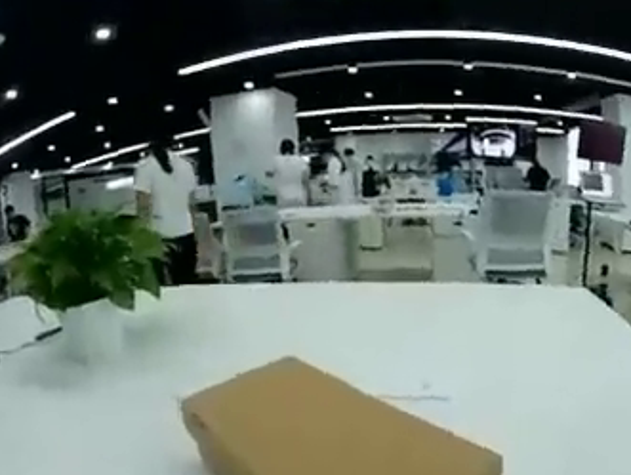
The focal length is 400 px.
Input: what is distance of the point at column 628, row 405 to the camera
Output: roughly 41 centimeters
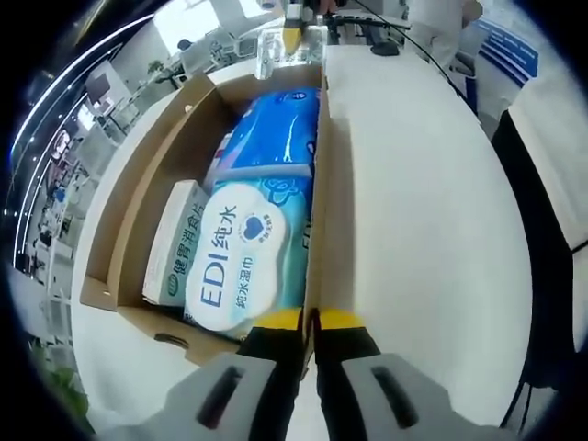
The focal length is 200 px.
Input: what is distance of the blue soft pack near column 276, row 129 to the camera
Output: roughly 17 centimeters
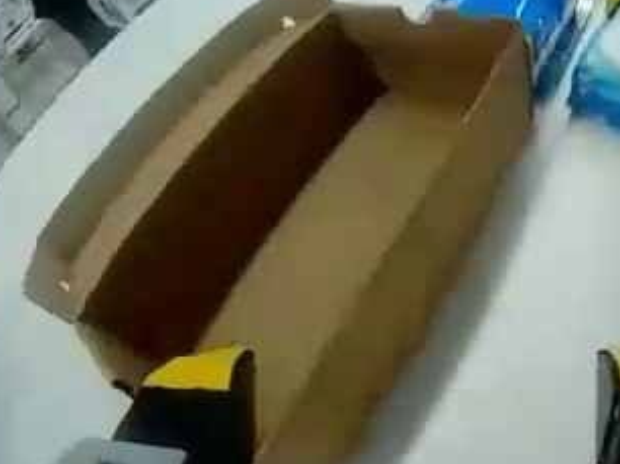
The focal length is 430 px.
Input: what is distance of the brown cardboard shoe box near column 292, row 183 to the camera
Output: roughly 32 centimeters
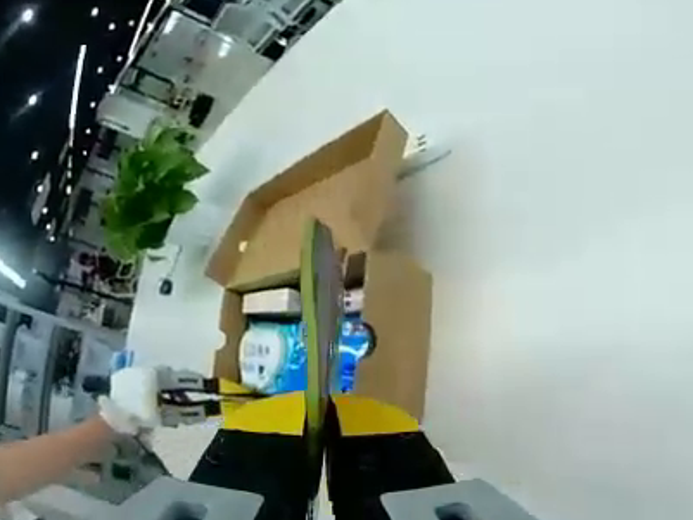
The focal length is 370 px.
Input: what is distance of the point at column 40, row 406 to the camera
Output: roughly 169 centimeters
